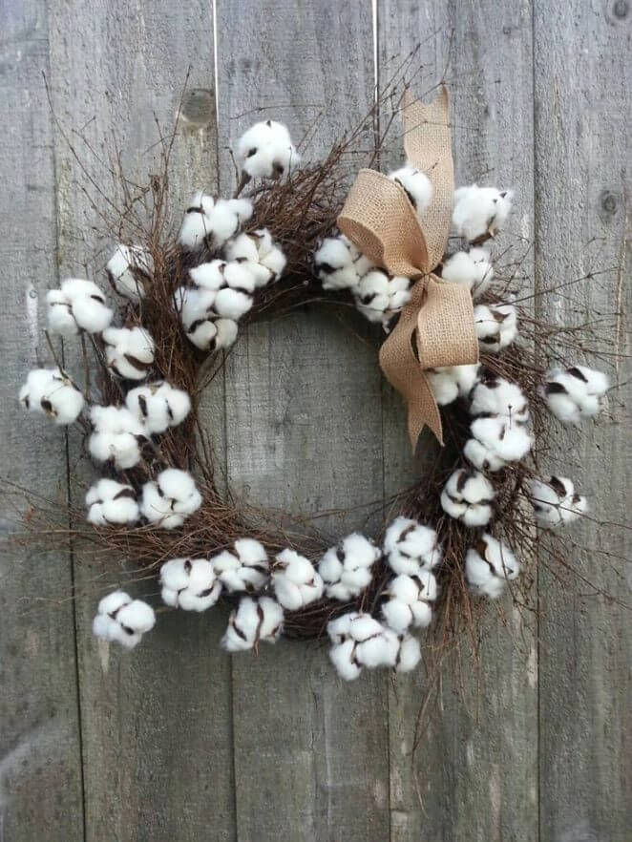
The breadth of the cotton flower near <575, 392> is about 2.4 in.
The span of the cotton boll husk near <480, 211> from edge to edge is 2.4 in.
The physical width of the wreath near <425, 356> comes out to 20.1 in.
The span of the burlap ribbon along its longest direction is 12.3 in.
